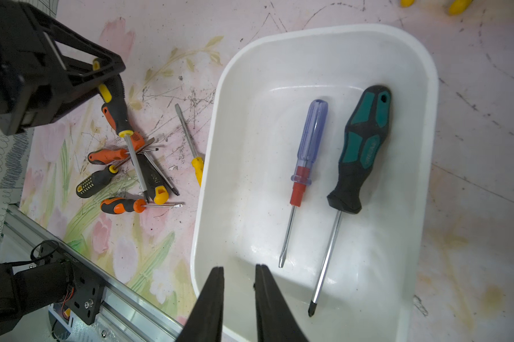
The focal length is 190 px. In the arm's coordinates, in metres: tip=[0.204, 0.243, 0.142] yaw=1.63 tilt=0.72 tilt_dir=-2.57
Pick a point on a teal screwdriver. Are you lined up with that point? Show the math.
Teal screwdriver: at (366, 130)
Going straight down, the gripper lands at: (284, 233)
Error right in the picture ~ 0.078 m
Error up in the picture ~ 0.091 m
Picture right, in the arm's axes = (cos(yaw), sin(yaw)) = (cos(1.63), sin(1.63)) = (-0.059, 0.998)
Picture up, in the arm's axes = (-sin(yaw), cos(yaw)) = (-0.998, -0.059)
Move = error right * picture right + error up * picture up = 0.078 * (-0.059, 0.998) + 0.091 * (-0.998, -0.059) = (-0.095, 0.072) m
Target = tip + move = (0.204, 0.243) + (-0.095, 0.072) = (0.109, 0.315) m
Distance to move = sqrt((-0.095)**2 + 0.072**2) = 0.119 m
Lined up (within 0.02 m)? 0.119 >= 0.02, so no
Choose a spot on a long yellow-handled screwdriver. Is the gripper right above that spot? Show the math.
Long yellow-handled screwdriver: at (197, 163)
Going straight down, the gripper lands at: (284, 233)
Error right in the picture ~ -0.109 m
Error up in the picture ~ 0.078 m
Picture right, in the arm's axes = (cos(yaw), sin(yaw)) = (cos(1.63), sin(1.63)) = (-0.059, 0.998)
Picture up, in the arm's axes = (-sin(yaw), cos(yaw)) = (-0.998, -0.059)
Move = error right * picture right + error up * picture up = -0.109 * (-0.059, 0.998) + 0.078 * (-0.998, -0.059) = (-0.071, -0.113) m
Target = tip + move = (0.204, 0.243) + (-0.071, -0.113) = (0.133, 0.130) m
Distance to move = sqrt((-0.071)**2 + (-0.113)**2) = 0.133 m
Lined up (within 0.02 m)? 0.133 >= 0.02, so no
